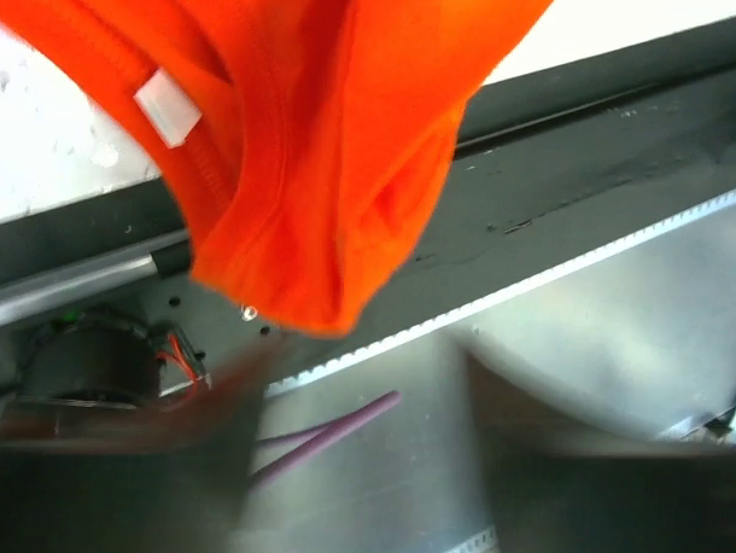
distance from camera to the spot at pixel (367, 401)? Around 0.373 m.
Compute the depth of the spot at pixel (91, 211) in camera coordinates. Around 0.232 m.
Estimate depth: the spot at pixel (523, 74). Around 0.287 m.
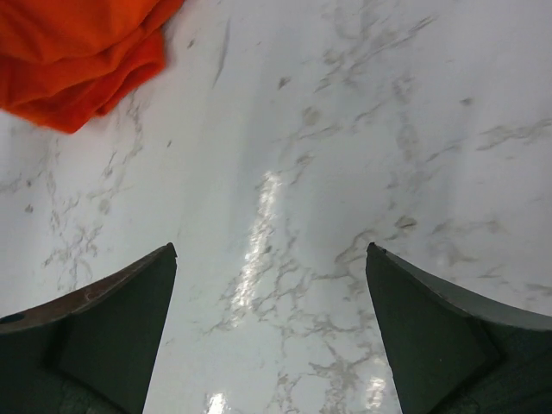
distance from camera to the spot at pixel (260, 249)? Around 0.249 m.
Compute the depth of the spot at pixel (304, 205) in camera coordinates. Around 0.237 m.
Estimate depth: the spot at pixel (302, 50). Around 0.234 m.
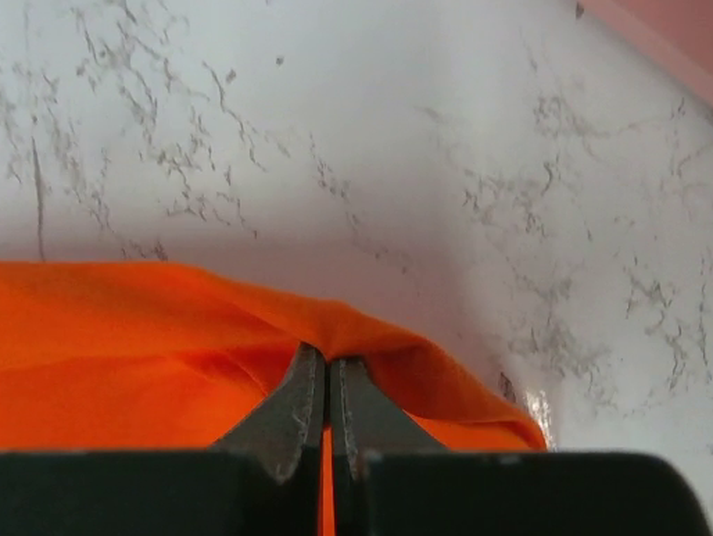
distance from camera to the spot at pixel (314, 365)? Around 0.121 m.
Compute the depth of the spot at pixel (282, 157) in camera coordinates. Around 0.269 m.
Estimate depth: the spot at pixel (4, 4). Around 0.312 m.
